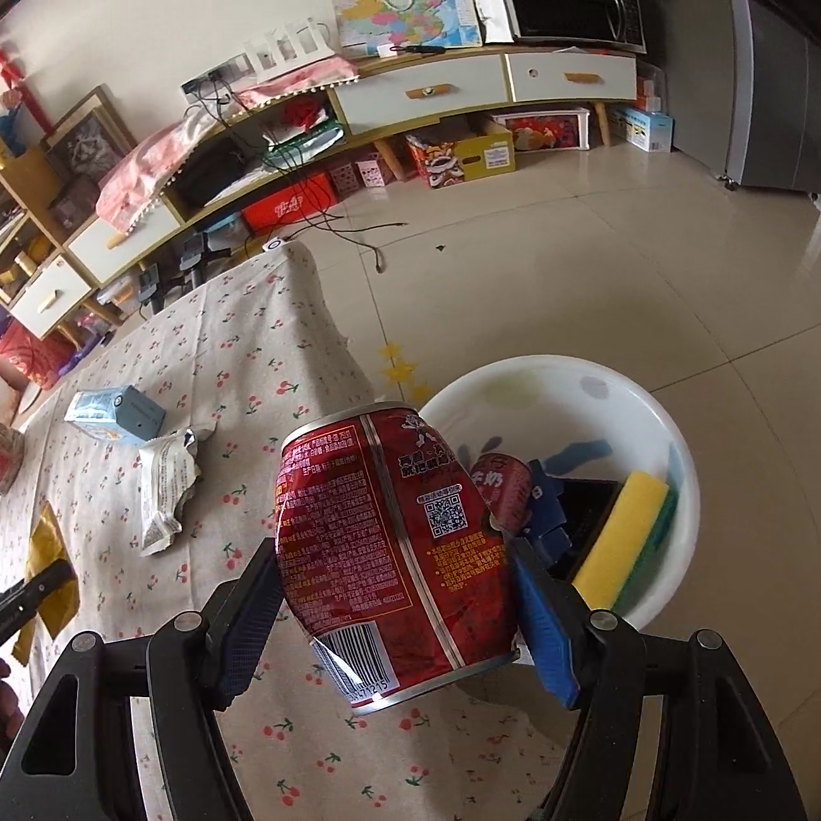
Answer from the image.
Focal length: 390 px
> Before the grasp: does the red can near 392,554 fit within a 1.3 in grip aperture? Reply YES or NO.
NO
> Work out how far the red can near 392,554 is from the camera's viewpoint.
0.095 m
